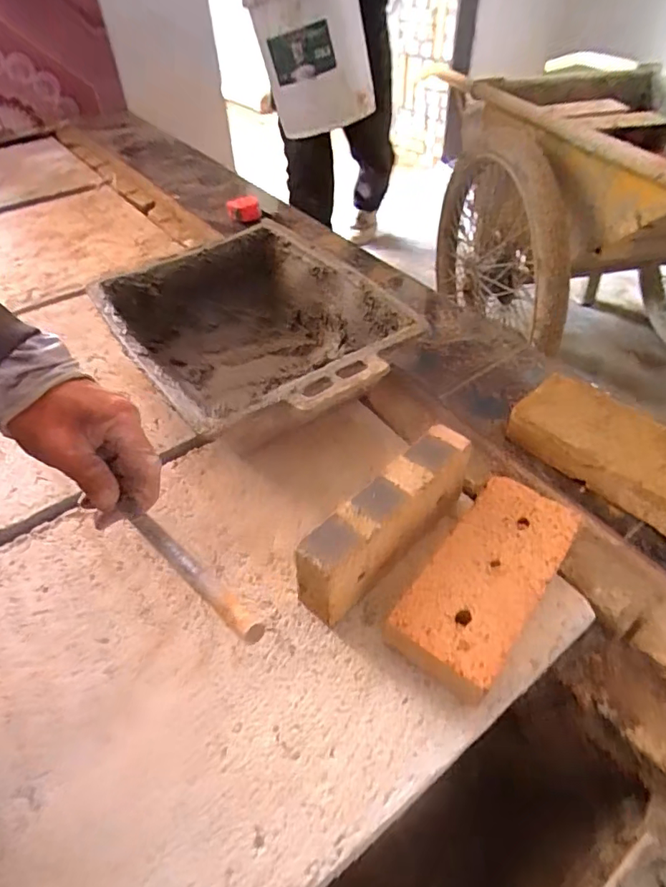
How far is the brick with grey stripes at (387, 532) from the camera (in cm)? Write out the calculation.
Opposite edges: (462, 434), (300, 601)
Physical size: about 25.4 cm
Size in the image = sqrt((462 - 300)^2 + (601 - 434)^2) = 233 px
Focal length: about 520 px
Distance = focal length * physical size / size in the image = 520 * 25.4 / 233 = 56.7 cm
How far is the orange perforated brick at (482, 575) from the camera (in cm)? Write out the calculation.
Opposite edges: (532, 490), (427, 673)
Physical size: about 22.3 cm
Size in the image = sqrt((532 - 427)^2 + (673 - 490)^2) = 211 px
Distance = focal length * physical size / size in the image = 520 * 22.3 / 211 = 55.0 cm
